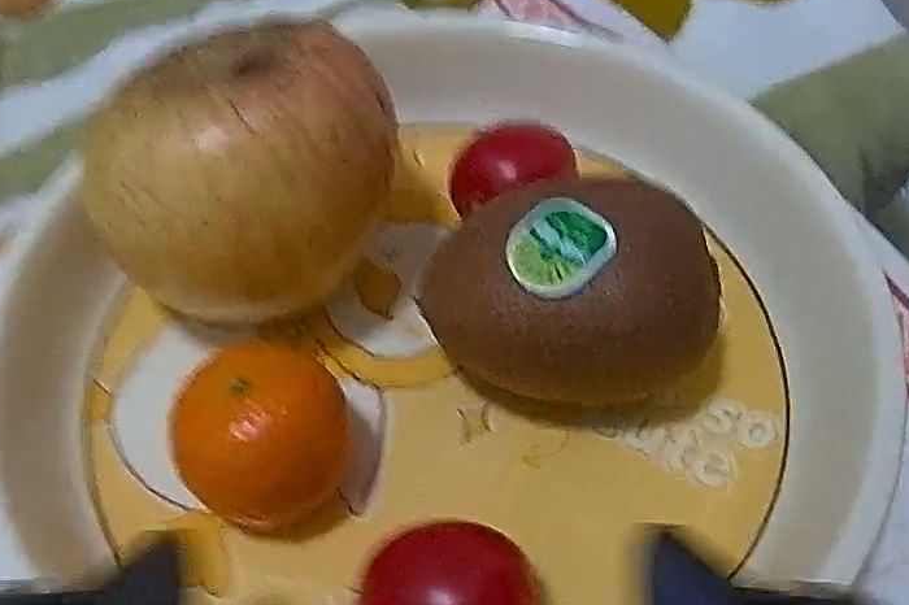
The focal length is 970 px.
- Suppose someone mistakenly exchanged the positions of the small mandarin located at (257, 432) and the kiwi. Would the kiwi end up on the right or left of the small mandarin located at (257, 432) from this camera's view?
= left
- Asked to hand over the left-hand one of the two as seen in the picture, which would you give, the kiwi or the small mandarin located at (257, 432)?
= the small mandarin
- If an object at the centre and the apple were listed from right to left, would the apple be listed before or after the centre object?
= after
